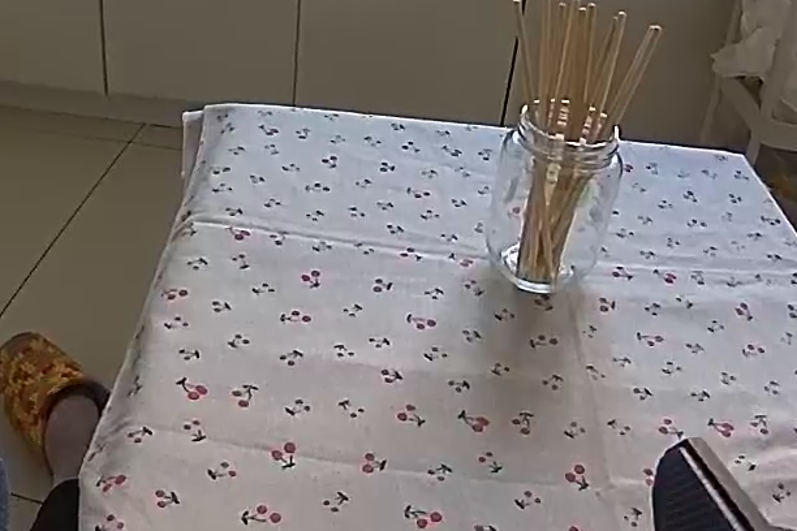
1. With image x growing to the right, if the target is the jar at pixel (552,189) and the gripper is at the slipper, is the error (target x minus gripper x) positive or negative?
positive
2. A robot reported the slipper as the less distant object compared with the jar. Was that report accurate?
no
3. Sliding a ruler held flat across the picture from its top edge downward, which of the jar or the slipper does the ruler reach first?
the jar
4. From the camera, which is not to the right of the other, the slipper or the jar?
the slipper
